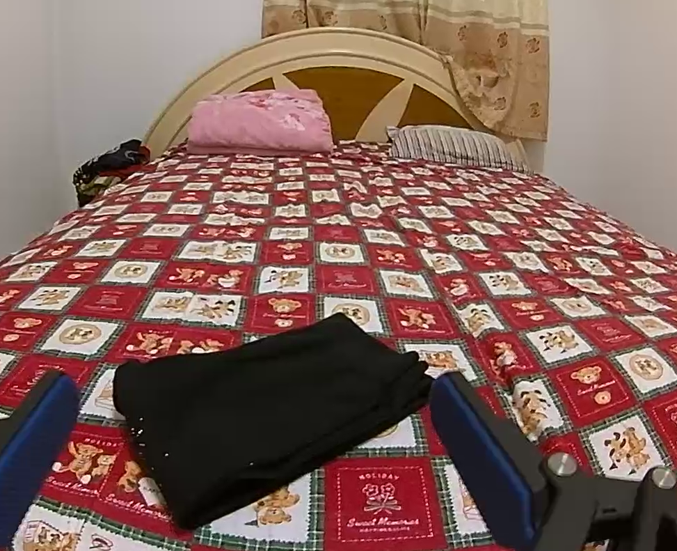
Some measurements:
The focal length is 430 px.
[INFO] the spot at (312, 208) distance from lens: 90.9 centimetres
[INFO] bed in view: Yes
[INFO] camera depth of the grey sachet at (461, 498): No grey sachet in view
